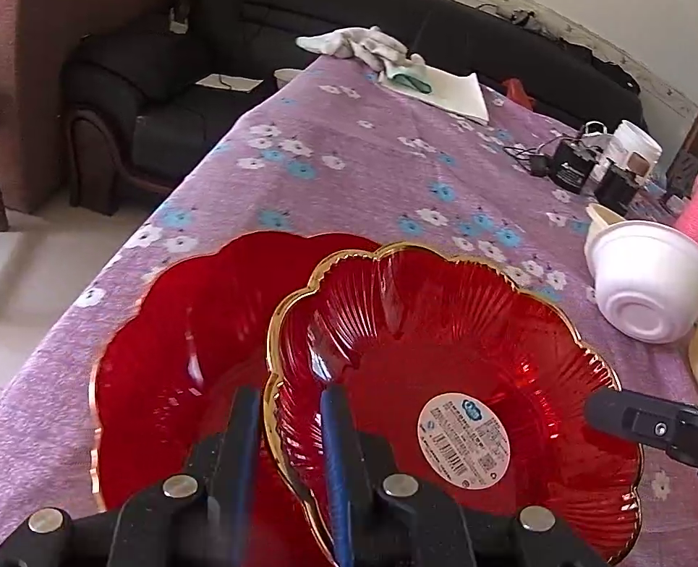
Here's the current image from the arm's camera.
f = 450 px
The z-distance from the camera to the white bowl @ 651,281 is 11.4 inches.
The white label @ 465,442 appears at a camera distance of 6.5 inches.
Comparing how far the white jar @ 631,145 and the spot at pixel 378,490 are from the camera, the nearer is the spot at pixel 378,490.
